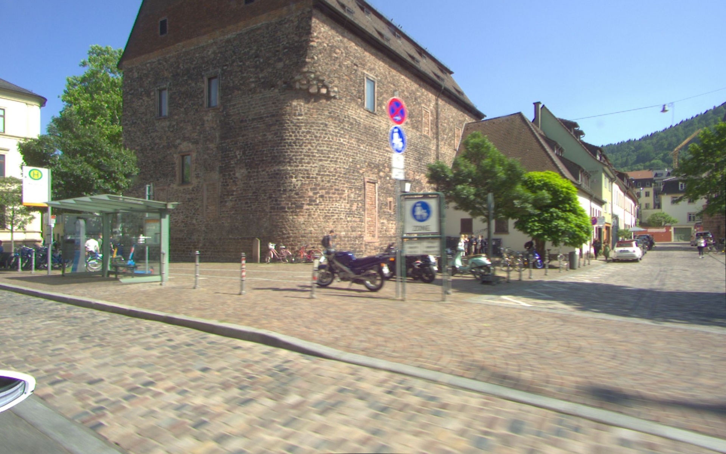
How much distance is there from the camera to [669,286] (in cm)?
1285

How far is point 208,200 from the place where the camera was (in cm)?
2411

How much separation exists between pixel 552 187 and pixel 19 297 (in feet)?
72.5

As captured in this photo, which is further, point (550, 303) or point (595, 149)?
point (595, 149)

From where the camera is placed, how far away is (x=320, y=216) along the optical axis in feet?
71.0

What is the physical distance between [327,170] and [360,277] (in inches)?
543

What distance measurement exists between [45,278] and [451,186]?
49.9ft

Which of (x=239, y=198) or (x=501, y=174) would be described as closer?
(x=501, y=174)

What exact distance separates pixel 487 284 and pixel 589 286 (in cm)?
367

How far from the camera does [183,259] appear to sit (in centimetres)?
2505

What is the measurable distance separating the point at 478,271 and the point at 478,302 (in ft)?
17.4

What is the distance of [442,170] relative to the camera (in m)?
15.3

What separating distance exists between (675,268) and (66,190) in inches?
1275

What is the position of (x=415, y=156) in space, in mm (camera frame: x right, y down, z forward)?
(4103, -5842, 29270)

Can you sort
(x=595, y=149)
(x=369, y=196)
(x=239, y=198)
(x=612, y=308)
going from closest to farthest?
(x=612, y=308), (x=239, y=198), (x=369, y=196), (x=595, y=149)

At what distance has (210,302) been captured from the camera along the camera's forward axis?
724cm

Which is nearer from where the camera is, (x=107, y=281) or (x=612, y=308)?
(x=612, y=308)

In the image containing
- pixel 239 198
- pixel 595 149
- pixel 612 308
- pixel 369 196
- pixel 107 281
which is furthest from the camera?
pixel 595 149

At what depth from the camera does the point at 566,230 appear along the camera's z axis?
808 inches

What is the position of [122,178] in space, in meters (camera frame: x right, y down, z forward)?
(-10.97, -2.45, 16.90)

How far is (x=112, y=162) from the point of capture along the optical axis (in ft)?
53.0

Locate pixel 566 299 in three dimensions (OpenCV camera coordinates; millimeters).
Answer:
(4830, 1507, 8850)

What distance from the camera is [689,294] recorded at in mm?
10486
